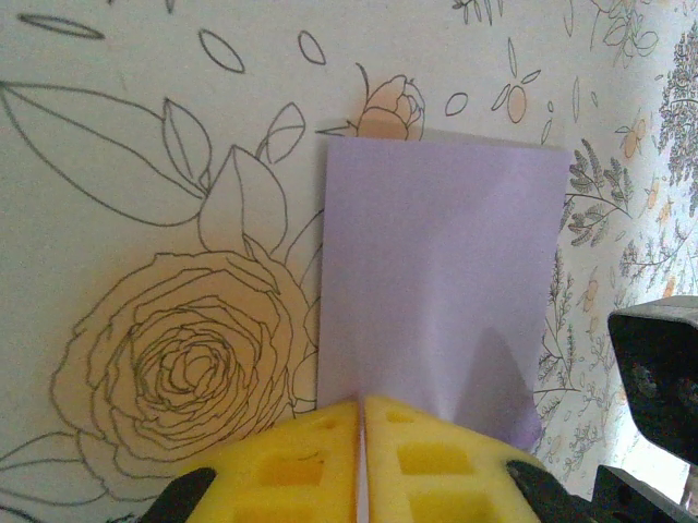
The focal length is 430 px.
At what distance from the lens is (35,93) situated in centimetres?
4.8

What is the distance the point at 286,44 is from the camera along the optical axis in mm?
66

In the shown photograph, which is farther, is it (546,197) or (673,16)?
(673,16)

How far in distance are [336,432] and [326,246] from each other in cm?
3.3

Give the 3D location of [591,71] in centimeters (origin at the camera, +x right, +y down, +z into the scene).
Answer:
(7.6, -6.1, 13.4)

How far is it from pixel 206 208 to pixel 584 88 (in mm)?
127

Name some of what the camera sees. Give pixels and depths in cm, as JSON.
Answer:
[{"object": "flower-printed table", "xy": [131, 218], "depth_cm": 5.7}]

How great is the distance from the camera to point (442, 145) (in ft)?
0.305

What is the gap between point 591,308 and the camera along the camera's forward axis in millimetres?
178

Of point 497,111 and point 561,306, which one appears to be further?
point 561,306

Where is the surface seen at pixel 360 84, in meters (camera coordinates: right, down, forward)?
(0.001, -0.032, 0.077)

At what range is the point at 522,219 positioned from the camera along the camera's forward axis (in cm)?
12.4

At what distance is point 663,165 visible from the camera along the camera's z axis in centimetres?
20.2

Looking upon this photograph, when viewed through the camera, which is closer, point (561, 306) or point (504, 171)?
point (504, 171)

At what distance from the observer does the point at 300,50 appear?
6.8 cm

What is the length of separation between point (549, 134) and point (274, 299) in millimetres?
98

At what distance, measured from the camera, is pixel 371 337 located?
3.58 inches
